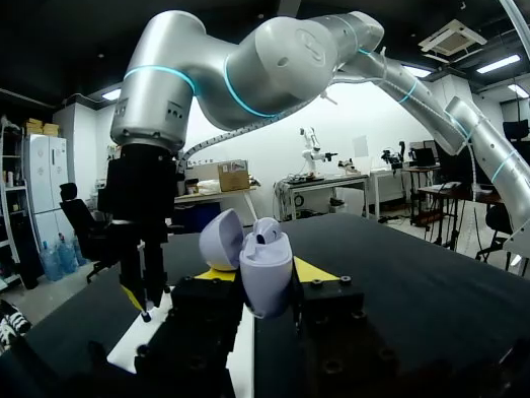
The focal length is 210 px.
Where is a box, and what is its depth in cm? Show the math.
Location: (233, 172)
Edge pixels: (231, 160), (235, 188)
Apparent size = sqrt((235 - 231)^2 + (188 - 160)^2) = 28 px
Physical size ≈ 33.0 cm
Distance from the camera = focal length * physical size / apparent size = 210 * 33.0 / 28 = 247.5 cm
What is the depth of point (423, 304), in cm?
17.6
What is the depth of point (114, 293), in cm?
26.3
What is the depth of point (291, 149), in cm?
314.2
